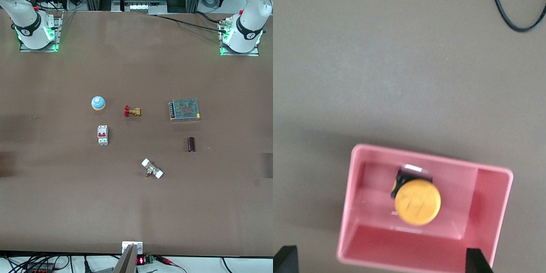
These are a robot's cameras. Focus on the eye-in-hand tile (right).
I need to center on the pink tray seen at (409, 244). Shift left or right? Reply in plain English.
Answer: To reach the pink tray seen at (409, 244), the hand has to go right.
Report fingertip-to-yellow button seen at (416, 202) range. A rough figure will do. Reply in plain English.
Answer: Distance from the fingertips to the yellow button seen at (416, 202): 78 millimetres.
how far forward must the claw go to be level with the pink tray seen at (409, 244)
A rough figure will do. Reply in plain English.
Answer: Along where the gripper points, the separation between its tips and the pink tray seen at (409, 244) is 135 millimetres.
